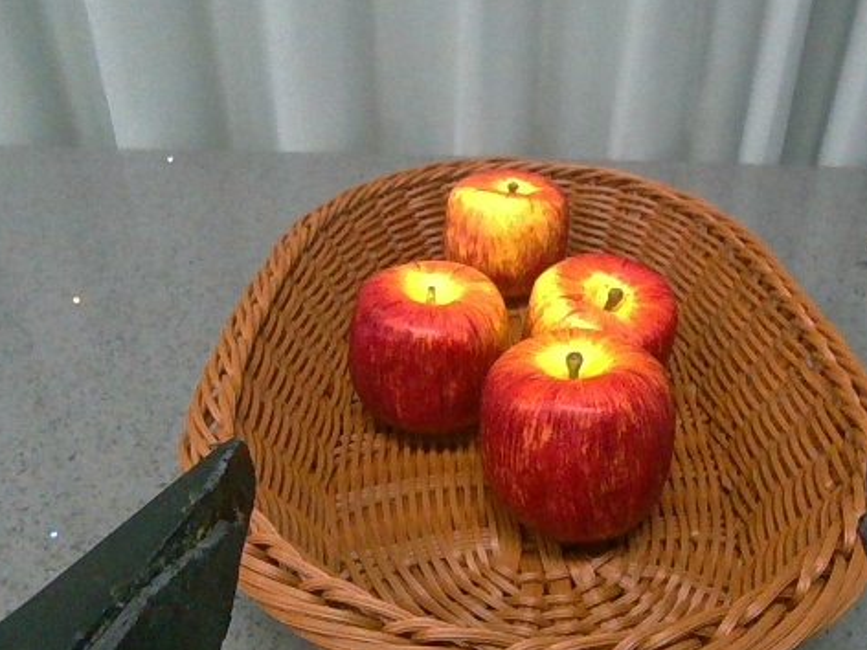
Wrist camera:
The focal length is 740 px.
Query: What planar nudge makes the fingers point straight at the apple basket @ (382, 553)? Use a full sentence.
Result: Relative to where the gripper currently aims, the apple basket lies 1.7 in left and 5.5 in down.
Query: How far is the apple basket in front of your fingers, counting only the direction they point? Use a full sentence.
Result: For the fingertips to be even with the apple basket, the arm must advance 4.0 in.
